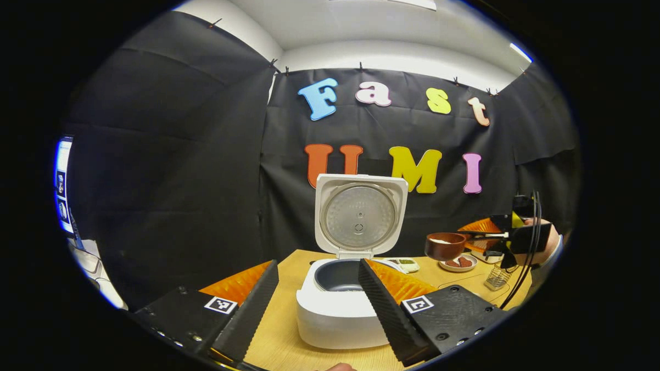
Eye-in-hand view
Query: How much distance separates the camera from point (x=291, y=89)? [cm]
Result: It's 99.8 cm away.
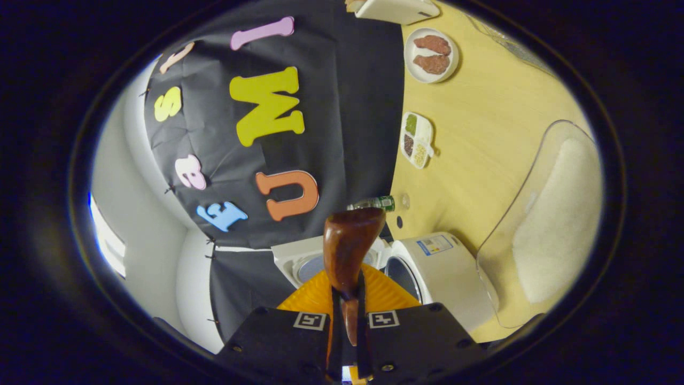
Query: How much distance separates the camera from the spoon located at (x=350, y=251)? [cm]
Result: It's 8.2 cm away.
